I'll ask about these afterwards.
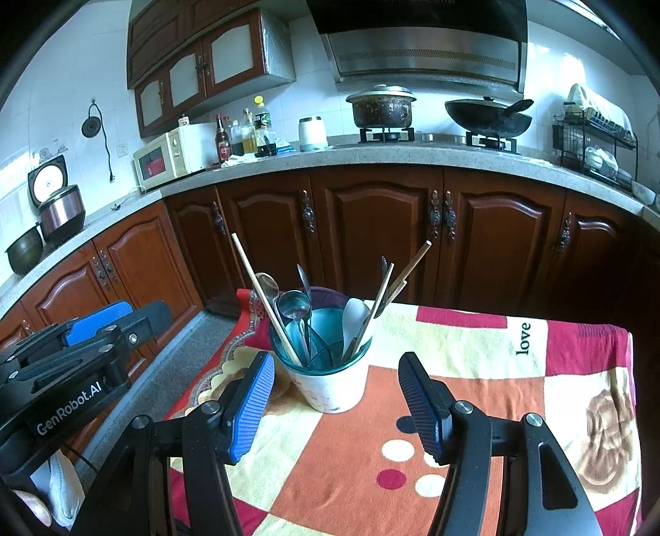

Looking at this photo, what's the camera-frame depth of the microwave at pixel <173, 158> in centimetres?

The distance between the lens and the microwave at pixel <173, 158> is 103.0 cm.

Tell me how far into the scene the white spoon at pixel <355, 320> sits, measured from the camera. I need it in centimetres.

Seen from the camera, the white spoon at pixel <355, 320> lies at a depth of 29.4 cm.

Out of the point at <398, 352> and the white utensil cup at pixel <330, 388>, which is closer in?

Comparing the point at <398, 352> and the white utensil cup at pixel <330, 388>, the smaller distance from the camera belongs to the white utensil cup at pixel <330, 388>.

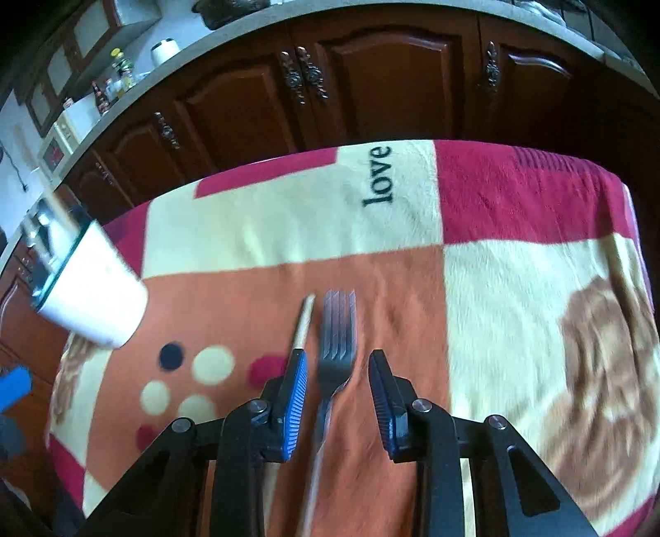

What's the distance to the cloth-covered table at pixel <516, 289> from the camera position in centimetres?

The cloth-covered table at pixel <516, 289> appears at a camera distance of 14.9 cm.

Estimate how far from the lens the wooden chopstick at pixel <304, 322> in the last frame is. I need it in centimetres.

The scene depth at the wooden chopstick at pixel <304, 322> in the last frame is 17.6 cm.

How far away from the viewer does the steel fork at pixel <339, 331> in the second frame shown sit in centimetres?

Seen from the camera, the steel fork at pixel <339, 331> in the second frame shown lies at a depth of 16.6 cm.

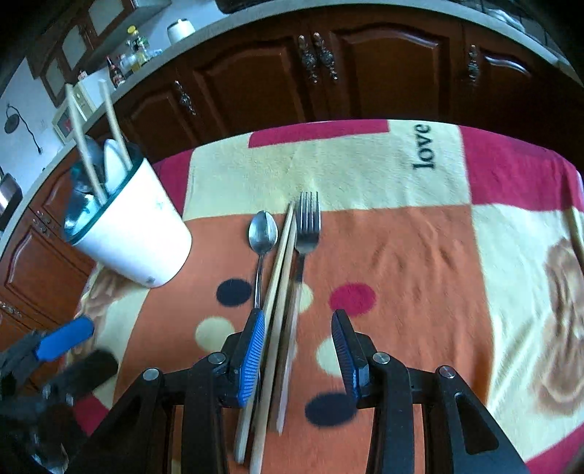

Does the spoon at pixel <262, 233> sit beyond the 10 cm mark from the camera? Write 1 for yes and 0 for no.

1

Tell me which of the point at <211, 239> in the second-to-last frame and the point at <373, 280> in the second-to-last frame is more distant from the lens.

Comparing the point at <211, 239> in the second-to-last frame with the point at <373, 280> in the second-to-last frame, the object at greater depth is the point at <211, 239> in the second-to-last frame.

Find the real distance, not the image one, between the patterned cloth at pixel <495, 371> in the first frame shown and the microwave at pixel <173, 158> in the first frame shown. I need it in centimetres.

The microwave at pixel <173, 158> in the first frame shown lies at a distance from the patterned cloth at pixel <495, 371> in the first frame shown of about 155.8 cm.

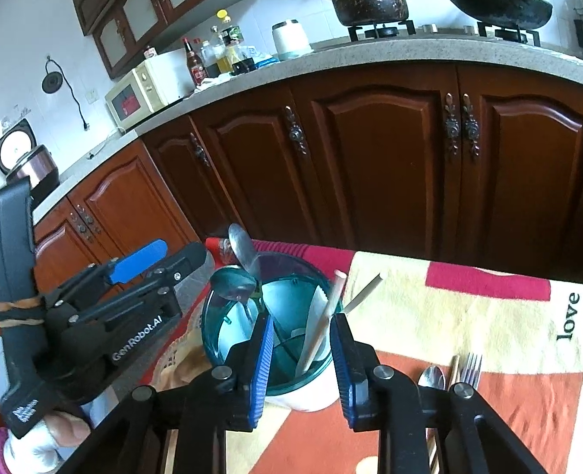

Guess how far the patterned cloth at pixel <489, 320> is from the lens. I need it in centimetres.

The distance from the camera to the patterned cloth at pixel <489, 320> comes out to 22.0 cm.

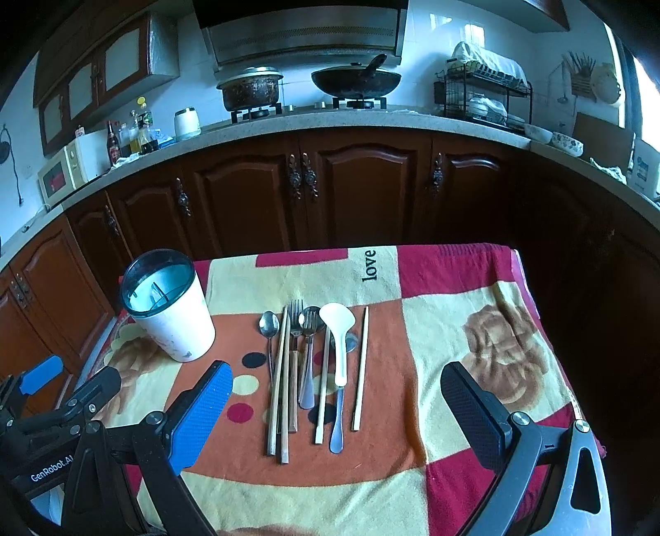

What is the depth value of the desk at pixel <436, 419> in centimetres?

Along the camera's viewing axis, the desk at pixel <436, 419> is 25.1 cm out.

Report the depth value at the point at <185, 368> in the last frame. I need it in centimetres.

As far as I can tell, the point at <185, 368> in the last frame is 32.8 cm from the camera.

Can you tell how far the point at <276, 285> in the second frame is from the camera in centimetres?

The depth of the point at <276, 285> in the second frame is 20.1 cm.

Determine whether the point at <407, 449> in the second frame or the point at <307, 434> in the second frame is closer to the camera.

Comparing the point at <407, 449> in the second frame and the point at <307, 434> in the second frame, the smaller distance from the camera belongs to the point at <407, 449> in the second frame.

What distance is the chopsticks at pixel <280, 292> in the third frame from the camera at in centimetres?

The distance from the camera to the chopsticks at pixel <280, 292> in the third frame is 18.0 cm.

